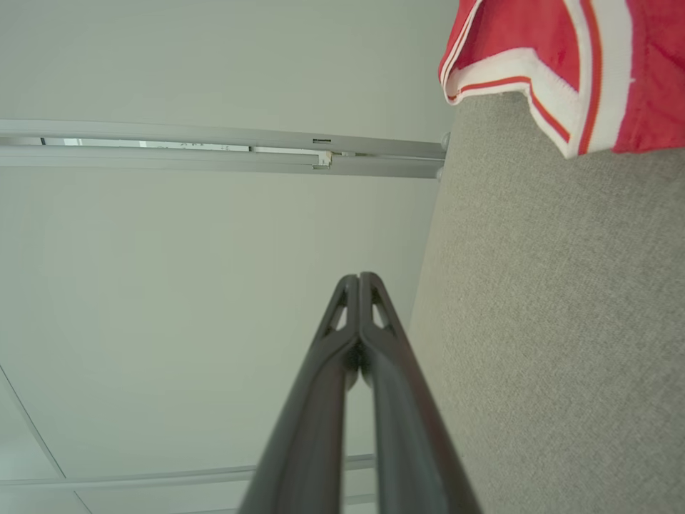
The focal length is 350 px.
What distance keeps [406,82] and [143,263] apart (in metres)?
0.548

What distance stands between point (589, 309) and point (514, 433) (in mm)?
115

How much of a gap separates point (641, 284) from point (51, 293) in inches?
32.25

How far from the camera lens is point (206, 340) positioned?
0.705 meters

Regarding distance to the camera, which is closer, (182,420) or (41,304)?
(41,304)

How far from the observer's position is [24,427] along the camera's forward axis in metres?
0.753

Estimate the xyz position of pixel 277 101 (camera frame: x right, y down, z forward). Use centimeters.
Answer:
(-10.4, -24.9, 56.1)

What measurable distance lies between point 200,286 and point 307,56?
0.437m

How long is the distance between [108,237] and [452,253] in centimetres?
56.5

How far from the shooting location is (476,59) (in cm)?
21.5

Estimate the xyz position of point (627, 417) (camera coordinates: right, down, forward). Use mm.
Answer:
(138, 78, 164)

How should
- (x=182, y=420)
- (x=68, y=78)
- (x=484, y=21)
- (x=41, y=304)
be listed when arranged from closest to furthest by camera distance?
(x=484, y=21) < (x=68, y=78) < (x=41, y=304) < (x=182, y=420)

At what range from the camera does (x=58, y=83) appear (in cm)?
50.7

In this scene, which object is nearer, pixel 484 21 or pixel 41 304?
pixel 484 21

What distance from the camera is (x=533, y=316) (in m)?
0.228

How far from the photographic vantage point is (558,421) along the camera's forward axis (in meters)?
0.207

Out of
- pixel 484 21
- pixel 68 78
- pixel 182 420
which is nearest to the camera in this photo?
pixel 484 21

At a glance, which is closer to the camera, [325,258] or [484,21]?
[484,21]

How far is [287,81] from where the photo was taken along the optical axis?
0.548m

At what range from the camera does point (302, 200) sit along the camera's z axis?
2.045ft

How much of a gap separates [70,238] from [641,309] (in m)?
0.741

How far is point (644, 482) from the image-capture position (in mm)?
154

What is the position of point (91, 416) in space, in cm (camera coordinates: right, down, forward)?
(-55.4, 35.3, 76.3)
